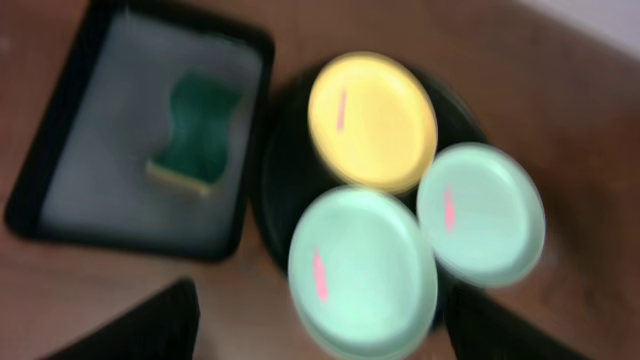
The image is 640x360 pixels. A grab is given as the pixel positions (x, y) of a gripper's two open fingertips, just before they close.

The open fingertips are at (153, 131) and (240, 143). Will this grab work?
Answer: Yes

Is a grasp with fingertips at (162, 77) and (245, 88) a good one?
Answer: No

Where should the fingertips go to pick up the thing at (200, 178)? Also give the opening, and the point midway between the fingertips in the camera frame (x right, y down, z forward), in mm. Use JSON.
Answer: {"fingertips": [[157, 126], [237, 146]], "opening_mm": 84, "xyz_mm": [-134, -47, 351]}

